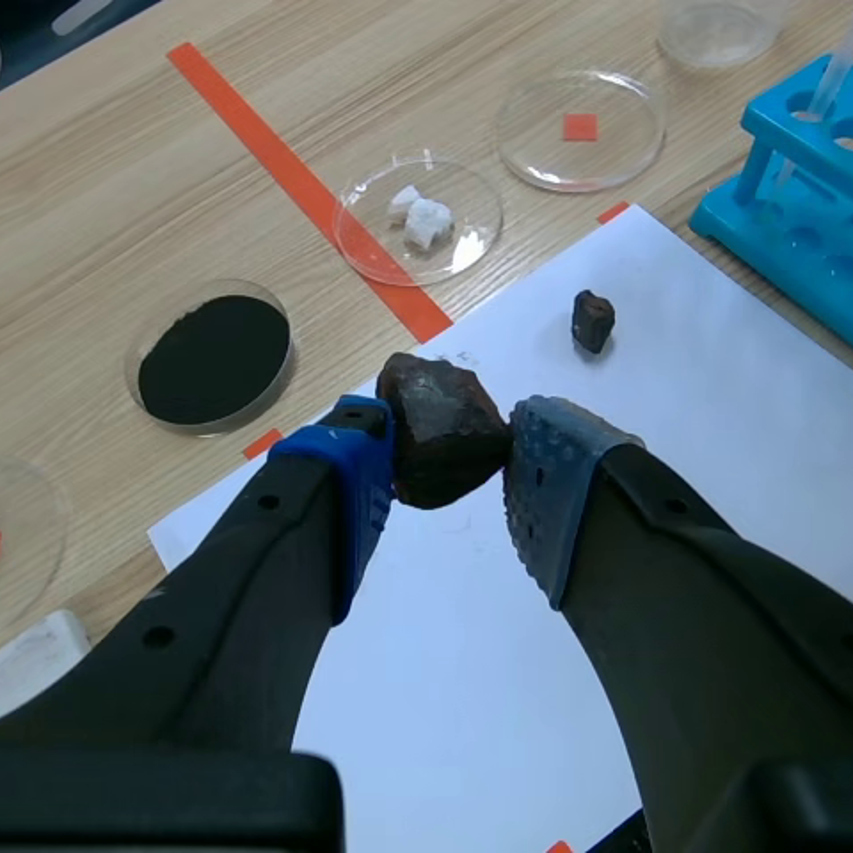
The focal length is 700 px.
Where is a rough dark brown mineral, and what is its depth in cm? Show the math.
Location: (454, 436)
Edge pixels: (434, 361), (459, 496)
Span in pixels = √((459 − 434)² + (496 − 361)²) = 137 px
Physical span ≈ 2.9 cm
Depth = focal length × physical span / span in pixels = 700 × 2.9 / 137 = 14.8 cm
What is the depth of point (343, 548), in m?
0.122
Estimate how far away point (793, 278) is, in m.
0.312
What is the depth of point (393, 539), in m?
0.305
